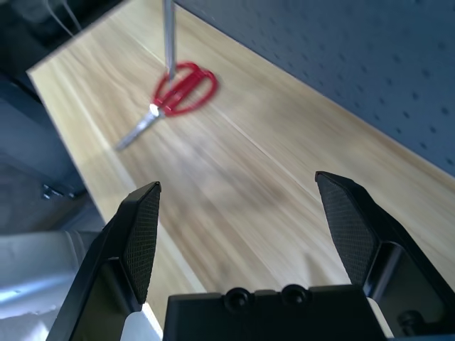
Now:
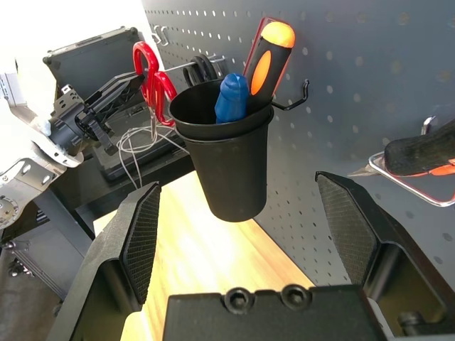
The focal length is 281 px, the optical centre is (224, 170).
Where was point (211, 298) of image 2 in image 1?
on the gripper
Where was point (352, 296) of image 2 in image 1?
on the gripper
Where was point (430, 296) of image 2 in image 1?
on the gripper
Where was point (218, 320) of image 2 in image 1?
on the gripper
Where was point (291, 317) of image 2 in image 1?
on the gripper
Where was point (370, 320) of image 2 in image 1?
on the gripper
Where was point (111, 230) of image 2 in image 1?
on the gripper
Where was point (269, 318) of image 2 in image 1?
on the gripper
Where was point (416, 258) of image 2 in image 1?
on the gripper
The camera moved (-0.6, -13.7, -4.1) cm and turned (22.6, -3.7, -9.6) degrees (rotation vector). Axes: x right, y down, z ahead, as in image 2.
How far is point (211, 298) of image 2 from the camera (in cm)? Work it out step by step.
Match in image 1: it moves with the camera, so can't triangulate
Depth ≈ 6.4 cm
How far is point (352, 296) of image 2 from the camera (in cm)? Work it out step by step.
Match in image 1: it moves with the camera, so can't triangulate
Depth ≈ 6.2 cm
